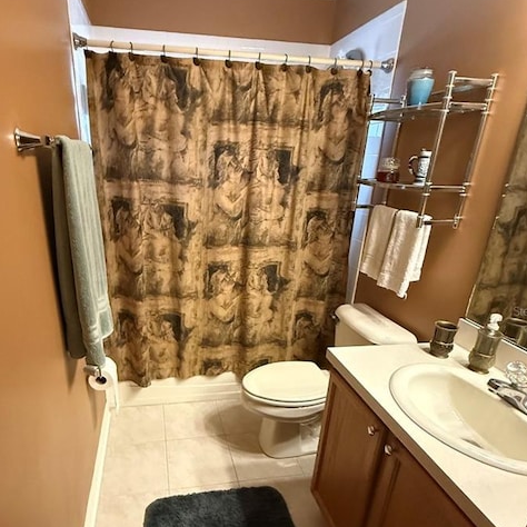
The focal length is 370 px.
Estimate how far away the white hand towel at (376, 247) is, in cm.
177.0
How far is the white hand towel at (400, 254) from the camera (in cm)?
160.4
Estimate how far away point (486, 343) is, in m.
1.272
